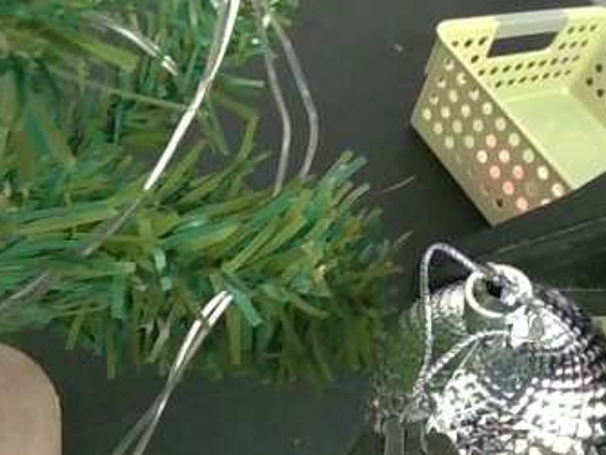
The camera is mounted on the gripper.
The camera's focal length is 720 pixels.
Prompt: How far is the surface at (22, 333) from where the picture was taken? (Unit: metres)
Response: About 0.362 metres

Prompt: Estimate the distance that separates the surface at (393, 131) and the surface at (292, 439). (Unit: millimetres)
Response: About 257 millimetres

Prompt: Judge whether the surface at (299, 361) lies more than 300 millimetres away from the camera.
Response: No

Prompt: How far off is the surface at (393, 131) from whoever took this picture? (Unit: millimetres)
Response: About 530 millimetres

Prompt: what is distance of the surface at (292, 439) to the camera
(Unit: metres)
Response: About 0.357 metres

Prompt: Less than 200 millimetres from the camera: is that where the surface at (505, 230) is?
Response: Yes

